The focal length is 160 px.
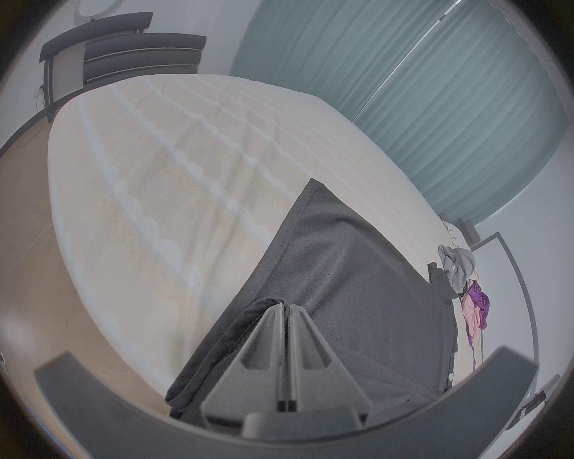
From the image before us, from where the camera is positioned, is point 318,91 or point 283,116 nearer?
point 283,116

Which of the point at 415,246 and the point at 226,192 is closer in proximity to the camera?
the point at 226,192

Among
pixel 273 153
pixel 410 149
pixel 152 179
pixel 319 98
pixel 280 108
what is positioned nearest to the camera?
pixel 152 179

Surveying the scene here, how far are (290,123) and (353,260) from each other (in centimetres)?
35.4

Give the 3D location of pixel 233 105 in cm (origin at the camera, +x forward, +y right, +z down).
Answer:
(27.9, -11.7, -27.2)

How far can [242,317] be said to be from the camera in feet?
0.337

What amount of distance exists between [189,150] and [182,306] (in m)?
0.175

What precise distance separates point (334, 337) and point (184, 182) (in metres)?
0.211

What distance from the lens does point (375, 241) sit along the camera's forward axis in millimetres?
237

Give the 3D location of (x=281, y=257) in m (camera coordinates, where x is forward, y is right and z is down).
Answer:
(0.150, -0.006, 0.027)

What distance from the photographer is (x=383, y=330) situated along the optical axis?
15.3cm

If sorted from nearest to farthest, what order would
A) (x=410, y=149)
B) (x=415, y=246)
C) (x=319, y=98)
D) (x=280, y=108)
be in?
(x=415, y=246) → (x=280, y=108) → (x=319, y=98) → (x=410, y=149)

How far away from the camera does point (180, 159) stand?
151 millimetres

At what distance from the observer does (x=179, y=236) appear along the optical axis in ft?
0.383

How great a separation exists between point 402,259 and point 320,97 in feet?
5.355

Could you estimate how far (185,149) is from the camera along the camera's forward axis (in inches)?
6.34

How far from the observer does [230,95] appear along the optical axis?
306mm

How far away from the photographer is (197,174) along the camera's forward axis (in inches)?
6.05

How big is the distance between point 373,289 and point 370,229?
0.337ft

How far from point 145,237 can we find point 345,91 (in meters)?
1.715

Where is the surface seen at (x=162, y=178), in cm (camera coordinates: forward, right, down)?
(13.1, -12.8, -5.3)

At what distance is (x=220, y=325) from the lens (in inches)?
3.86

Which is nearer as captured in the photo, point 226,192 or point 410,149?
point 226,192
